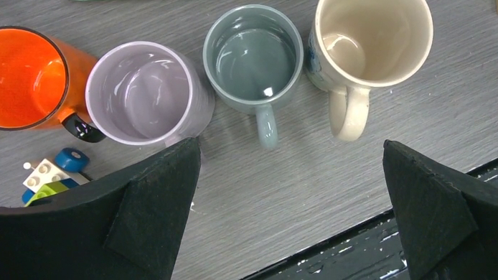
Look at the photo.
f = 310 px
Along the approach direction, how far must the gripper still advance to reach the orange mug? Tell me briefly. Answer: About 16.0 centimetres, forward only.
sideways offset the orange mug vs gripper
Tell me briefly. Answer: Roughly 26.7 centimetres to the left.
